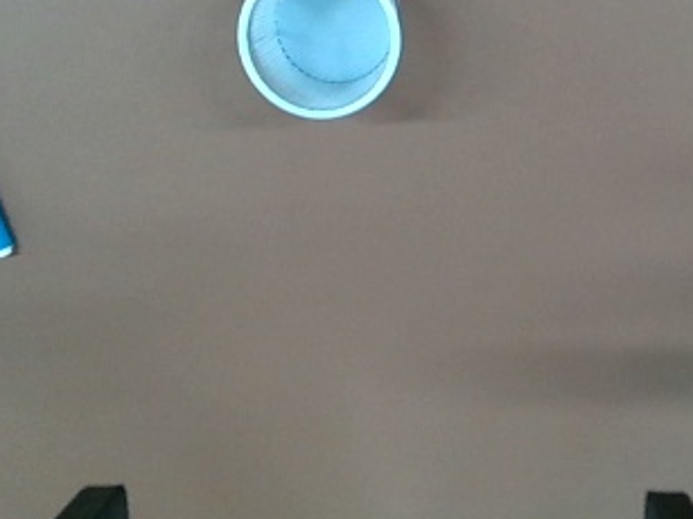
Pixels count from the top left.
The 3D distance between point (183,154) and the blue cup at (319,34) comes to 5.0 inches.
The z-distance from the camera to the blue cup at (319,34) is 22.5 inches.
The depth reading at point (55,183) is 24.8 inches.
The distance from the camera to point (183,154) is 24.2 inches.
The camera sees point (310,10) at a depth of 22.3 inches.
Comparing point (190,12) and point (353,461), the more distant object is point (353,461).
